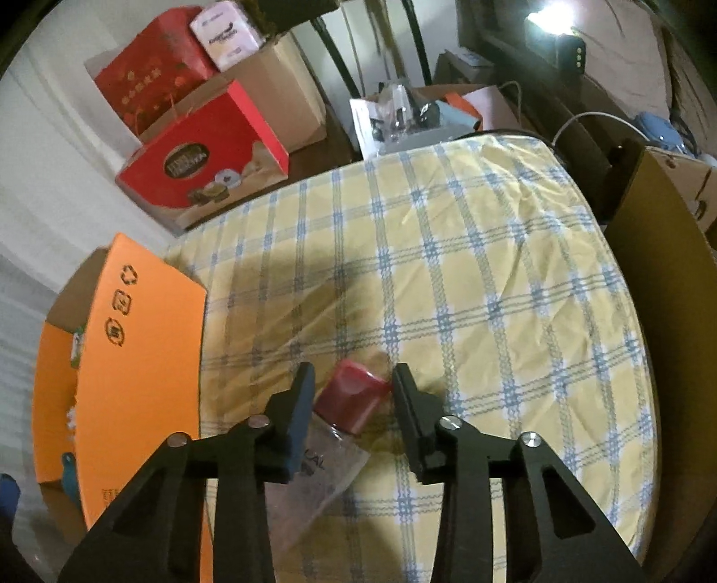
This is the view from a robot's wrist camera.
Point to the checked yellow cloth. (Use None if it's out of view.) column 493, row 269
how far pixel column 222, row 268 from pixel column 540, row 328
Give it in cm. About 22.4 centimetres
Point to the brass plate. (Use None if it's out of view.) None
